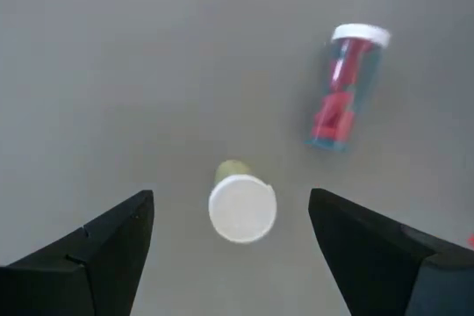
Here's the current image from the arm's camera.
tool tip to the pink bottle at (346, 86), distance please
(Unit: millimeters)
Approximately 83 mm.
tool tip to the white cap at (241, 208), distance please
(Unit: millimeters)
Approximately 7 mm.
